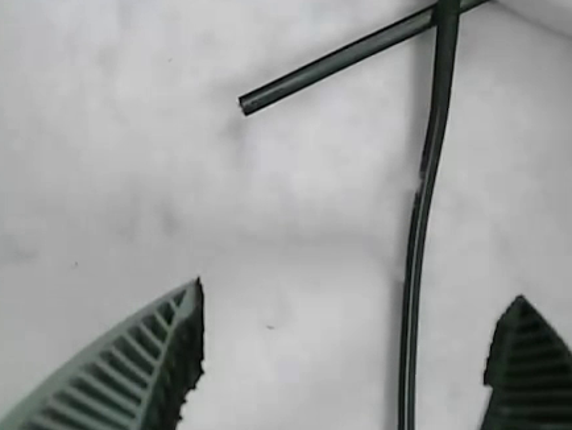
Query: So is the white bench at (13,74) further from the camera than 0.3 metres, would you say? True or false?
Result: false
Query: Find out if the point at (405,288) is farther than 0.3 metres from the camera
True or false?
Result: false
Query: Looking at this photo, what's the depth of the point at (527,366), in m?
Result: That's 0.107 metres.
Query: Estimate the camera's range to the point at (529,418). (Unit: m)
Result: Close to 0.097 metres.
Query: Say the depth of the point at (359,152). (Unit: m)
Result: About 0.144 metres from the camera.
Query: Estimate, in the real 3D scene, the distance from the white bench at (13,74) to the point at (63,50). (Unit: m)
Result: The distance is about 0.014 metres.
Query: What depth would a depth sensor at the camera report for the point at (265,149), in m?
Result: Roughly 0.144 metres from the viewpoint.
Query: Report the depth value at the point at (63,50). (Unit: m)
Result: It's 0.141 metres away.
